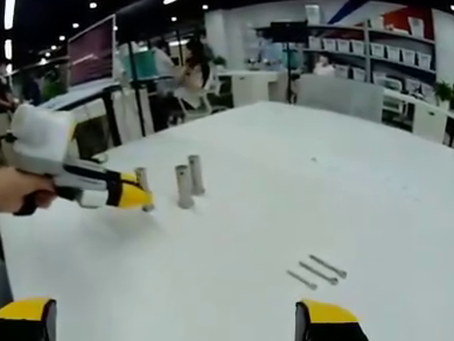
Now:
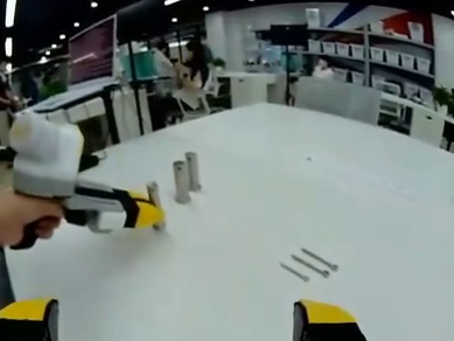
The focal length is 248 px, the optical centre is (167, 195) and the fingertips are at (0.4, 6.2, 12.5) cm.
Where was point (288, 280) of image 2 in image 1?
[295, 287]
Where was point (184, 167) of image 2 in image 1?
[187, 171]
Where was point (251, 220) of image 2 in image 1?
[256, 224]
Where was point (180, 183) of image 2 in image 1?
[183, 188]
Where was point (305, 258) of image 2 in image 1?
[313, 265]
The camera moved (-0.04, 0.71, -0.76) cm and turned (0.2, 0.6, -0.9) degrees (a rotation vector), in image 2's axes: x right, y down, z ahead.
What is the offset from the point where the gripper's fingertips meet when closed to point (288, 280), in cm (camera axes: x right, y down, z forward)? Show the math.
Same point in image 1: (295, 287)
Lens distortion: too large to triangulate
Estimated depth: about 22.8 cm
Right of the camera: about 12.7 cm
Down from the camera: about 9.0 cm
Offset = (right, down, depth) - fingertips = (12.7, 9.0, 22.8) - (0.4, 6.2, 12.5) = (12.3, 2.8, 10.3) cm
Is that point where the fingertips would close? no
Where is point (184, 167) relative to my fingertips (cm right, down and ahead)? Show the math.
Same point in image 1: (187, 171)
Lens distortion: small
Corrected for the turn = (187, 171) rotated by (-0.2, -0.6, 0.9) degrees = (185, 172)
Parallax in y = 172 - 167 = 5 px, too small to triangulate
Estimated depth: about 36.5 cm
Right of the camera = (x - centre x) * depth / focal length = (184 - 167) * 36.5 / 248 = 2.5 cm
Down from the camera = (y - centre y) * depth / focal length = (167 - 195) * 36.5 / 248 = -4.1 cm
Offset = (right, down, depth) - fingertips = (2.5, -4.1, 36.5) - (0.4, 6.2, 12.5) = (2.1, -10.3, 24.0) cm
Is that point where the fingertips would close? no
